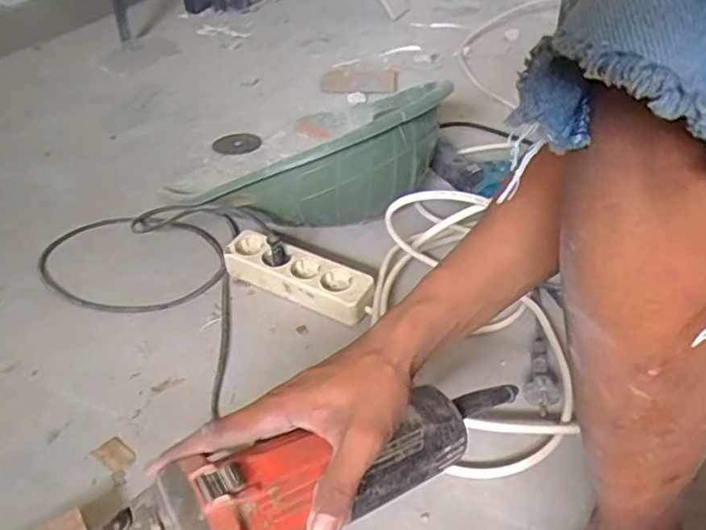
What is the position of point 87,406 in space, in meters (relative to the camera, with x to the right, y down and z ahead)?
(-0.279, 0.148, 0.615)

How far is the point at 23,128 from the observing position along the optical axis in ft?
3.614

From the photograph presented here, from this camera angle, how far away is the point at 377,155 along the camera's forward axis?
769mm

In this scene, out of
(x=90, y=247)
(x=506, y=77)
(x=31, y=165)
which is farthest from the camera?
(x=506, y=77)

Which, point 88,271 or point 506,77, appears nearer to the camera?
point 88,271

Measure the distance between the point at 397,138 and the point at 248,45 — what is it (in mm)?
875

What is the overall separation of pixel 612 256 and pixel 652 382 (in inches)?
2.98

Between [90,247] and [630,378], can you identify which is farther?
[90,247]

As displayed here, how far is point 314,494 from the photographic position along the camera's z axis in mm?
334

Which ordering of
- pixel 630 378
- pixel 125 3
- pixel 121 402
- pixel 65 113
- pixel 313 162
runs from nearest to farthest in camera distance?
pixel 630 378
pixel 121 402
pixel 313 162
pixel 65 113
pixel 125 3

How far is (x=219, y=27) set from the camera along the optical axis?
156.5cm

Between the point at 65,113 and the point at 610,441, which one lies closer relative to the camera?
the point at 610,441

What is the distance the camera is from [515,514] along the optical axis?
541mm

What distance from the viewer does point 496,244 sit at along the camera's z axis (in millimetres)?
407

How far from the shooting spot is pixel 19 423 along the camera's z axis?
59.5 centimetres

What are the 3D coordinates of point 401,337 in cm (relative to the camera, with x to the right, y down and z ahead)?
(3.0, 4.5, 37.4)

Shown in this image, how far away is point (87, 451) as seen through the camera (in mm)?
574

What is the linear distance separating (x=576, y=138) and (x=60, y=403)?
0.583 metres

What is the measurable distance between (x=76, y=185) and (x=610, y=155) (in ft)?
2.981

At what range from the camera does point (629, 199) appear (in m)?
0.216

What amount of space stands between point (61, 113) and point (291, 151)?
1.464 feet

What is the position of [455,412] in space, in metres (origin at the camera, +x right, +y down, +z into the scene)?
(0.069, 0.100, 0.408)

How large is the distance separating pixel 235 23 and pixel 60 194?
900 mm
